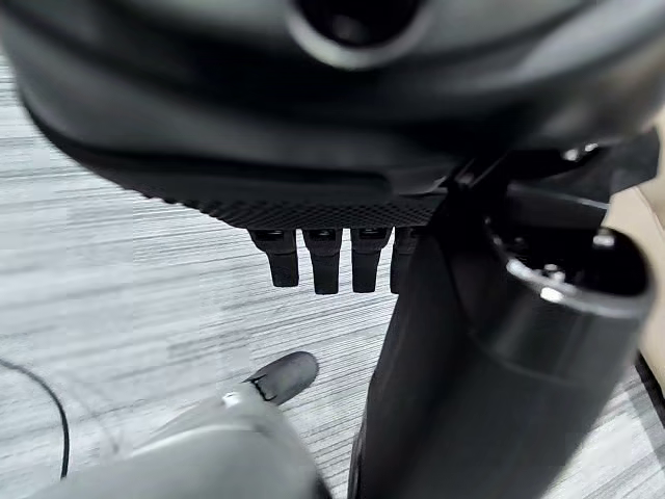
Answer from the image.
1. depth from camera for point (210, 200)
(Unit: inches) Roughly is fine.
3
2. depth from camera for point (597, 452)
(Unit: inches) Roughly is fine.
27
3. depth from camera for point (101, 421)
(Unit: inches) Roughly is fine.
21
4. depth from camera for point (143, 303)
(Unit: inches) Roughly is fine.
23
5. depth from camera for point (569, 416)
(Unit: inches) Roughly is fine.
2
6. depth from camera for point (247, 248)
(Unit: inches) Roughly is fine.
25
